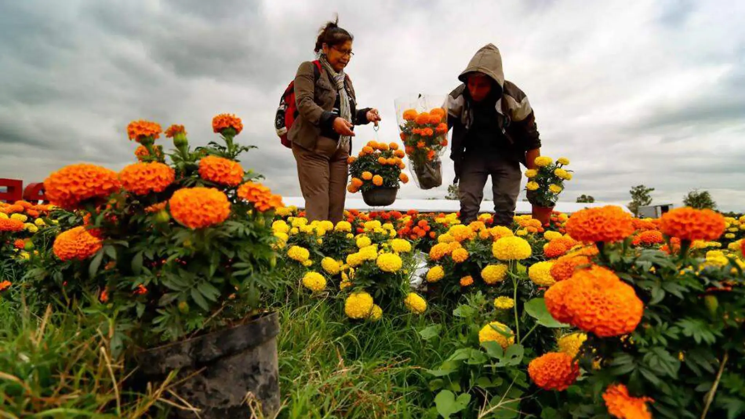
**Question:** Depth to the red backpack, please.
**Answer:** 8.4 ft

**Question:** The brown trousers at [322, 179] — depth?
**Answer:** 8.3 ft

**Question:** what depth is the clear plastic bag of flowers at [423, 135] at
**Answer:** 8.7 ft

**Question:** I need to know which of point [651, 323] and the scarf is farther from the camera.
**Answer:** the scarf

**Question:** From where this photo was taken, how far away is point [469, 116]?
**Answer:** 8.8 ft

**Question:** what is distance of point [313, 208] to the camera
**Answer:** 8.3 ft

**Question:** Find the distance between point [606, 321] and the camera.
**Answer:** 3.1 ft

